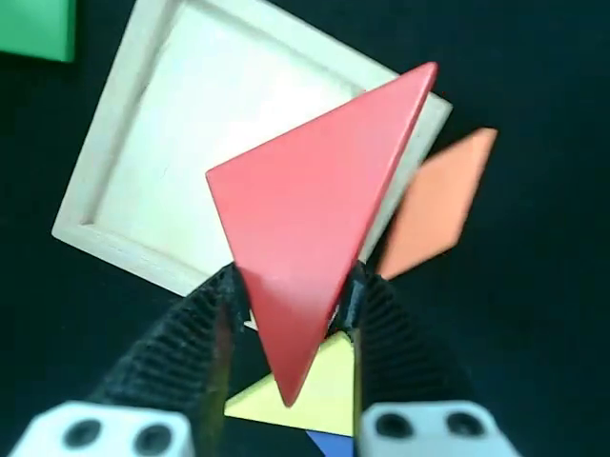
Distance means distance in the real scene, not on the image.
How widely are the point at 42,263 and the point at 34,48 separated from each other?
3.51 inches

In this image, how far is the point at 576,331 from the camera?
0.202 meters

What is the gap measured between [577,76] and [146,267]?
0.643 ft

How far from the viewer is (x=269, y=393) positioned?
204 millimetres

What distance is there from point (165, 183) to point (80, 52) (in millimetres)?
60

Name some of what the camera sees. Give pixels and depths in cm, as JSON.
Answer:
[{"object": "square wooden tray", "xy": [114, 244], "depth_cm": 18.4}, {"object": "orange parallelogram", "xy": [439, 205], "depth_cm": 18.2}, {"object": "large red triangle", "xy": [315, 223], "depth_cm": 12.0}]

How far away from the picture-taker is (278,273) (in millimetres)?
125

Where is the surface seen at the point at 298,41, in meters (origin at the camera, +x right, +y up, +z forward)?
(0.000, 0.071, 0.170)

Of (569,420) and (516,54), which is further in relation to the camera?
(569,420)

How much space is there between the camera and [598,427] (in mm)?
215

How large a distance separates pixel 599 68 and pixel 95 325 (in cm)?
24.2

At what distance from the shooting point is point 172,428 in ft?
0.240

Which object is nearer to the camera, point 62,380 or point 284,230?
point 284,230

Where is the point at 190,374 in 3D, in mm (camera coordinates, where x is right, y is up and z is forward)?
(-22, -31, 88)

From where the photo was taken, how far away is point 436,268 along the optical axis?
0.636 feet

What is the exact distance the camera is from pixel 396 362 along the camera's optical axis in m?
0.092

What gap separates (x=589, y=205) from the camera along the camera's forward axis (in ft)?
0.618
